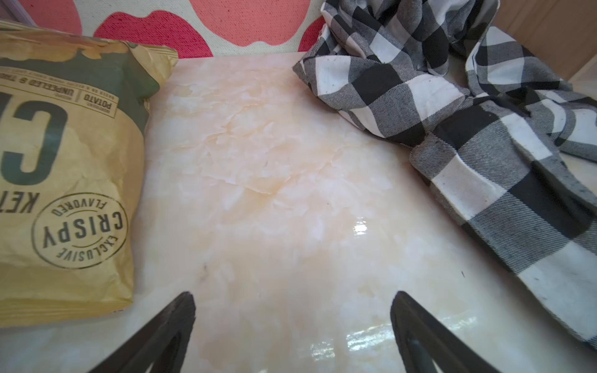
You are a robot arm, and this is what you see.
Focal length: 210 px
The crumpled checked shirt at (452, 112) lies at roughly 17.5 centimetres from the camera.
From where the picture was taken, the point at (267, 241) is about 16.9 centimetres away.
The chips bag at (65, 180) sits 13.2 centimetres from the camera.
